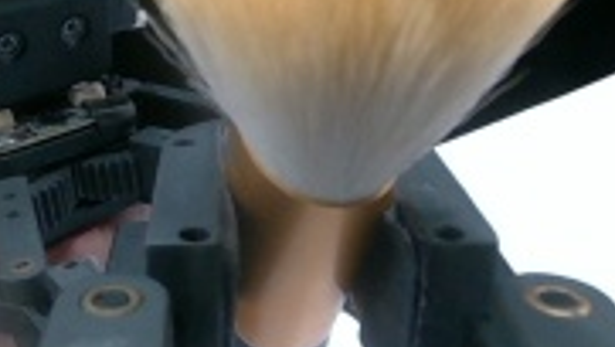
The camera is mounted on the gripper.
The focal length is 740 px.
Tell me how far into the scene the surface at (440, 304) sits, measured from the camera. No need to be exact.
8 centimetres
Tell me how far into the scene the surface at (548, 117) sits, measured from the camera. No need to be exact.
56 centimetres
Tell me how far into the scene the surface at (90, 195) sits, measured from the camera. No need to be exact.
20 centimetres
